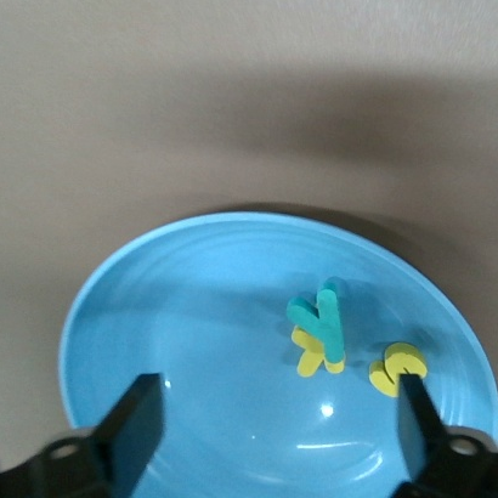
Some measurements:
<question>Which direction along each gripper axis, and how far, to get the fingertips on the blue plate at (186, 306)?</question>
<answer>45 millimetres left; 15 millimetres up; 49 millimetres forward.</answer>
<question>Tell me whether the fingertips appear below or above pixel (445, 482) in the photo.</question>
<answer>Above.</answer>
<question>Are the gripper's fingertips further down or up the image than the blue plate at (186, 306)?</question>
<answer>Down.</answer>
